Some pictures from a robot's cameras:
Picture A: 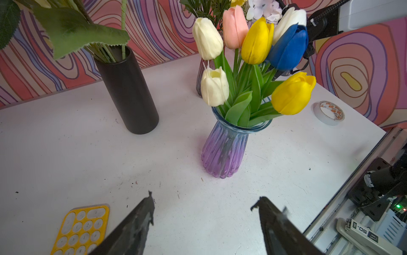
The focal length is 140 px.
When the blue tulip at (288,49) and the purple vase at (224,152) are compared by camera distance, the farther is the purple vase.
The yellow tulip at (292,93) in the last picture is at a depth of 140 mm.
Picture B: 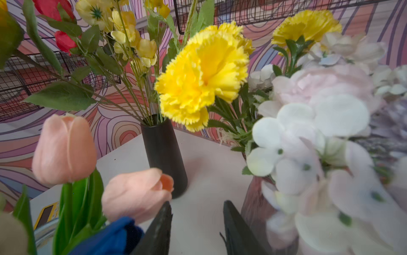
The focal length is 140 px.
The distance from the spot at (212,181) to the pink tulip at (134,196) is 377 mm.
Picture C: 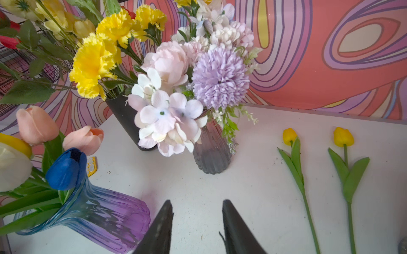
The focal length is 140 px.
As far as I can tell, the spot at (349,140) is 339 mm from the camera.
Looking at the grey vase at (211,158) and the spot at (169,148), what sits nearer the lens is the spot at (169,148).
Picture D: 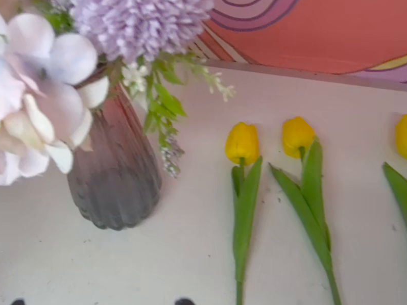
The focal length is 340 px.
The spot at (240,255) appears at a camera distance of 368 mm.
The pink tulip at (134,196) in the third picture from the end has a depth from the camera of 91 mm.
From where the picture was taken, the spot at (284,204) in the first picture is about 354 mm away.
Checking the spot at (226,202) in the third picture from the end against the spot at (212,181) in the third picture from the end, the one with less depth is the spot at (226,202) in the third picture from the end.
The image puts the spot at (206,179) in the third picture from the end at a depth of 449 mm.
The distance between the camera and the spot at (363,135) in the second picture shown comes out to 73 mm.
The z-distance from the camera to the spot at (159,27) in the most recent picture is 133 mm.
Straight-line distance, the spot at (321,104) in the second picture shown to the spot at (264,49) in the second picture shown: 398 mm.
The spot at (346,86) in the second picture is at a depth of 85 mm.
